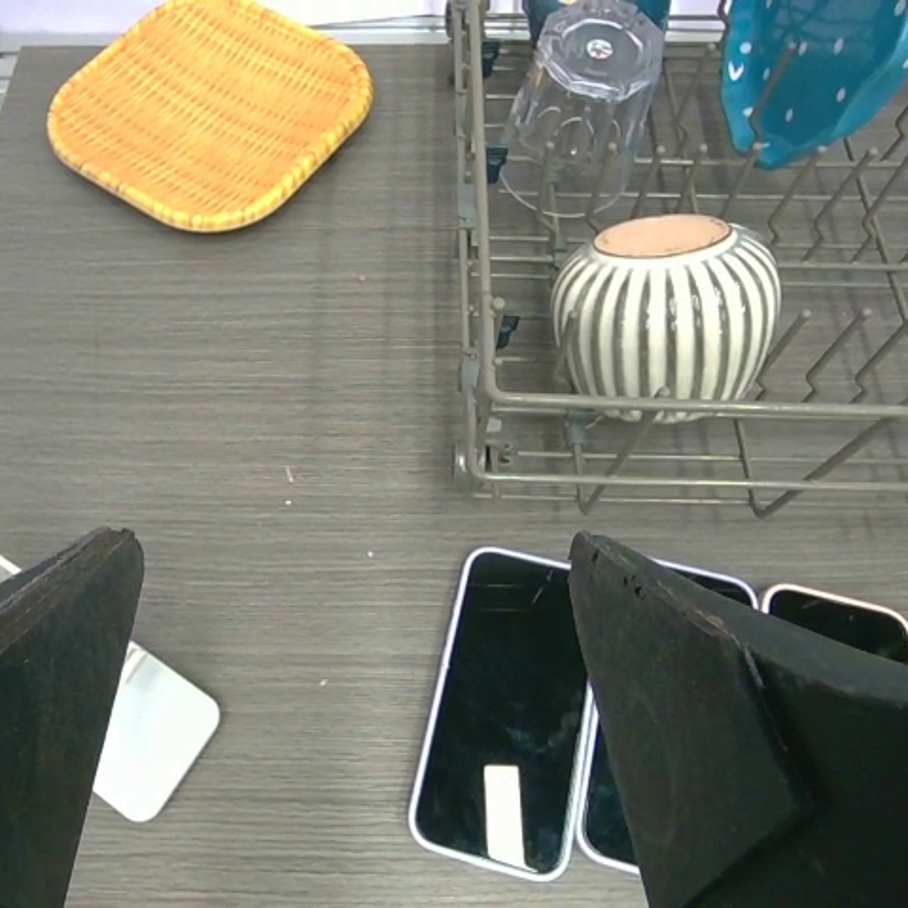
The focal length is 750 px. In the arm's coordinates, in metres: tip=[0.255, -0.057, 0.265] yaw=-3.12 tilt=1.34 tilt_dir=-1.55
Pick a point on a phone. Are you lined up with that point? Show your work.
Phone: at (874, 628)
Spot straight below the gripper: (368, 716)
Gap right in the picture ≈ 0.259 m
Gap up in the picture ≈ 0.035 m
Picture right, in the arm's axes = (cos(yaw), sin(yaw)) = (cos(-3.12), sin(-3.12)) = (-1.000, -0.022)
Picture up, in the arm's axes = (-sin(yaw), cos(yaw)) = (0.022, -1.000)
Move = gap right × picture right + gap up × picture up = 0.259 × (-1.000, -0.022) + 0.035 × (0.022, -1.000) = (-0.258, -0.041) m
New position = tip + move = (0.255, -0.057) + (-0.258, -0.041) = (-0.003, -0.098) m
Distance to move = √((-0.258)² + (-0.041)²) = 0.261 m
Lined up (within 0.02 m)? 0.261 ≥ 0.02, so no
